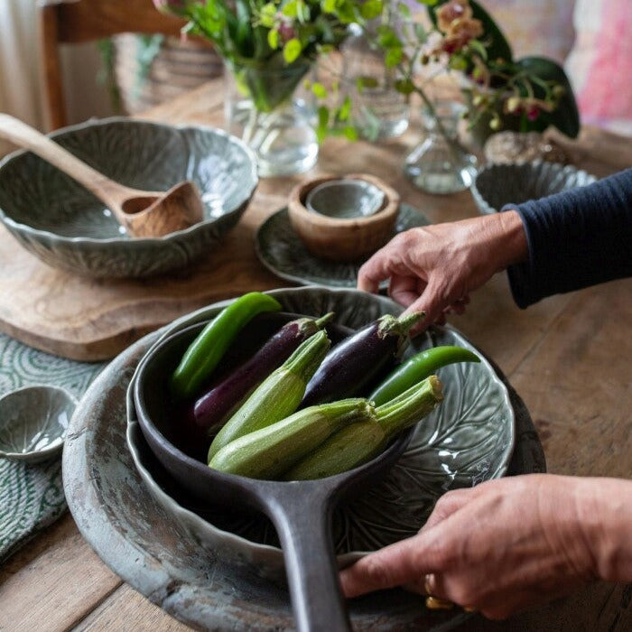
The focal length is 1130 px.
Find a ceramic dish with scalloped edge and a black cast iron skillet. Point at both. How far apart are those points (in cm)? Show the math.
Ceramic dish with scalloped edge: at (409, 482), depth ≈ 97.7 cm
Black cast iron skillet: at (261, 496), depth ≈ 83.9 cm
Gap in the image plane ≈ 12.2 cm
Depth gap = 97.7 - 83.9 = 13.8 cm
Distance = √(gap in the image plane² + depth gap²) = √(12.2² + 13.8²) = 18.4 cm
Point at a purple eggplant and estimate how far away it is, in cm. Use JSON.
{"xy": [253, 372], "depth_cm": 96.7}
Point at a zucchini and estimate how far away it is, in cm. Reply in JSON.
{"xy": [288, 440], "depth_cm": 88.3}
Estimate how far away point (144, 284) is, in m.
1.289
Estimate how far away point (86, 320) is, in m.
1.225
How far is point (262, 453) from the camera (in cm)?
87.9
